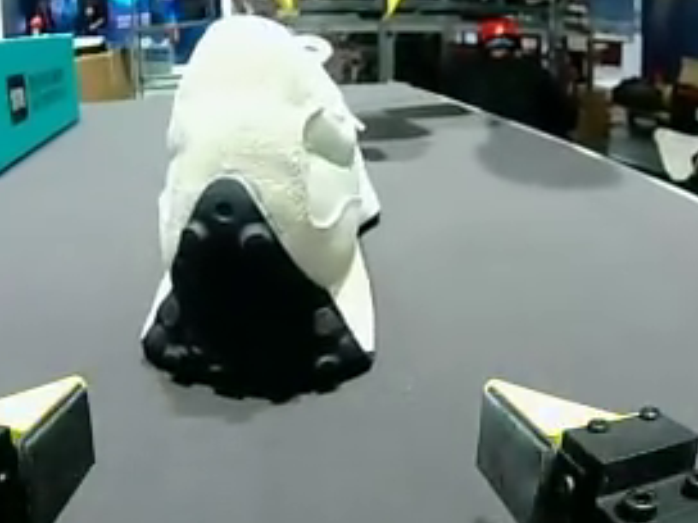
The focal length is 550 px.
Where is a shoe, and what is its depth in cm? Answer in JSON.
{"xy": [263, 306], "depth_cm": 17.2}
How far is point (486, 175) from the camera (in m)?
0.443
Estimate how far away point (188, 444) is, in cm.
15.9
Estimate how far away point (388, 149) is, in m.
0.541
